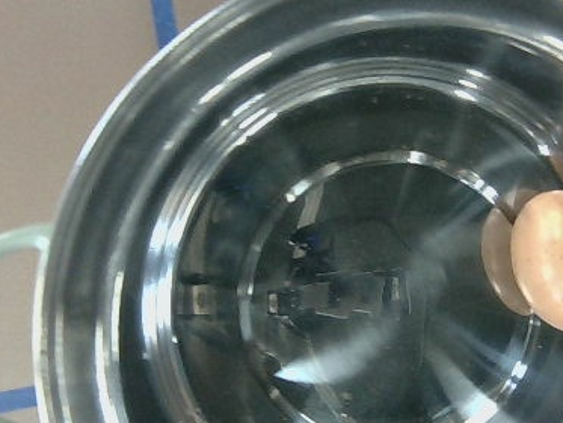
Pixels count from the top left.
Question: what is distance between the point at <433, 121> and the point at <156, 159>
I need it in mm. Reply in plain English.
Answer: The Euclidean distance from the point at <433, 121> to the point at <156, 159> measures 129 millimetres.

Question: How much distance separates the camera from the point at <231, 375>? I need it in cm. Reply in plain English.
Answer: The point at <231, 375> is at a depth of 30.2 centimetres.

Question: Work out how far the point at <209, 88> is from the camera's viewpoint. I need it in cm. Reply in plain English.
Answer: The point at <209, 88> sits 21.9 centimetres from the camera.

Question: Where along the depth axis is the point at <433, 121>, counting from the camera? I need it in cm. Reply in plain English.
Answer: The distance between the lens and the point at <433, 121> is 29.4 centimetres.

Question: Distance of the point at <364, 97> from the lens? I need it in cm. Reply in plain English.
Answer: The range from the camera to the point at <364, 97> is 28.4 centimetres.

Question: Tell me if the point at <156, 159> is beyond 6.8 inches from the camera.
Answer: Yep

